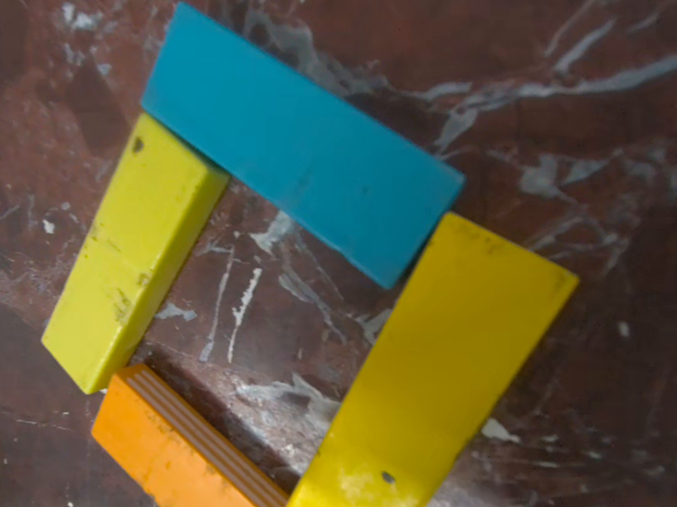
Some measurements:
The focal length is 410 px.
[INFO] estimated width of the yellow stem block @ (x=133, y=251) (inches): 1.3
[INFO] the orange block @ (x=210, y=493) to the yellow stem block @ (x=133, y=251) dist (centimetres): 7.6
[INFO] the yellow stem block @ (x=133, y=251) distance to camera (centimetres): 13.2
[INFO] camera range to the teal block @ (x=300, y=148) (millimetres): 105
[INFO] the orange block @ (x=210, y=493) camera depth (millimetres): 132
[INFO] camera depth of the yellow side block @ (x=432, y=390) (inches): 3.9
